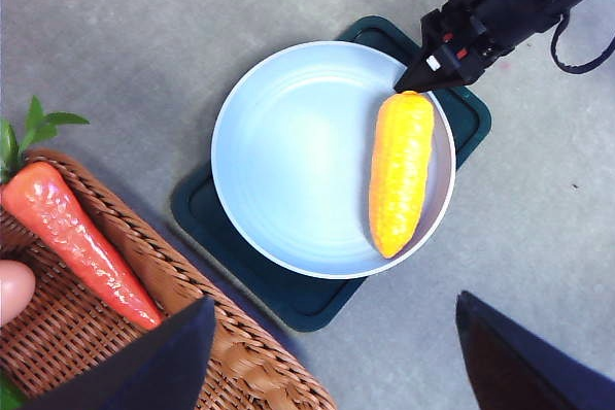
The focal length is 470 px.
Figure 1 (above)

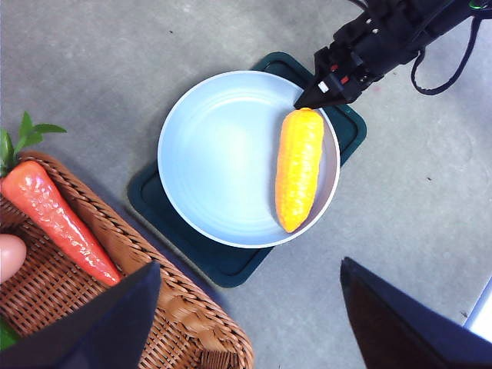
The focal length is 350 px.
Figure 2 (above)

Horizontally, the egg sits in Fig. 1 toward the left.
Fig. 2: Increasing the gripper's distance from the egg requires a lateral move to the right.
